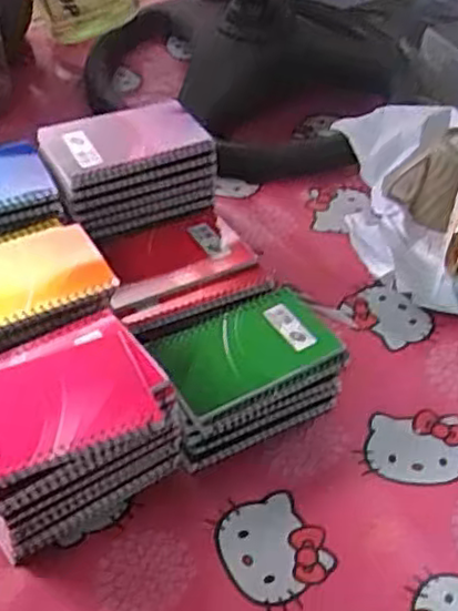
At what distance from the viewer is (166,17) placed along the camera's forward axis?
1.024 m

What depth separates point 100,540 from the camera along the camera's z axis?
0.515 meters

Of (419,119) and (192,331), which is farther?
(419,119)

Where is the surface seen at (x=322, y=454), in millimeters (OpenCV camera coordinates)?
(72, 115, 559)

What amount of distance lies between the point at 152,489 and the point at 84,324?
130 mm

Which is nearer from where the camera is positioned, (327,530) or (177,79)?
(327,530)

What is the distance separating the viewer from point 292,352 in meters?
0.568

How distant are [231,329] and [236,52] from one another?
448 mm

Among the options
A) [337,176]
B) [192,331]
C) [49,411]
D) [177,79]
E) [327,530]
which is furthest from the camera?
[177,79]

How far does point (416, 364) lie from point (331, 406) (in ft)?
0.311

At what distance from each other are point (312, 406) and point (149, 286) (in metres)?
0.170

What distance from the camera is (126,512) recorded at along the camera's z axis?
20.95 inches

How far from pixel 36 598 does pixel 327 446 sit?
0.771 ft

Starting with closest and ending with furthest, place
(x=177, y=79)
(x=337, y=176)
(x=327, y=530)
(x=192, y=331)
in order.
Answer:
(x=327, y=530) < (x=192, y=331) < (x=337, y=176) < (x=177, y=79)

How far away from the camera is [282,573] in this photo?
49.4cm

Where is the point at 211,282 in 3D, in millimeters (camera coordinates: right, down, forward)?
(-14, -19, 627)

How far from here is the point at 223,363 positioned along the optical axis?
0.571 metres

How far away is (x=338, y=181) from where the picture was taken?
81.0 centimetres

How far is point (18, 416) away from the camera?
460 mm

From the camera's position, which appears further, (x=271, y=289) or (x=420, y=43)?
(x=420, y=43)

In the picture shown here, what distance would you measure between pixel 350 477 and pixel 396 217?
12.04 inches

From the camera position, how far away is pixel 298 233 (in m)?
0.756

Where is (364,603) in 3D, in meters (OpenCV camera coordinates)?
(0.090, 0.200, 0.475)
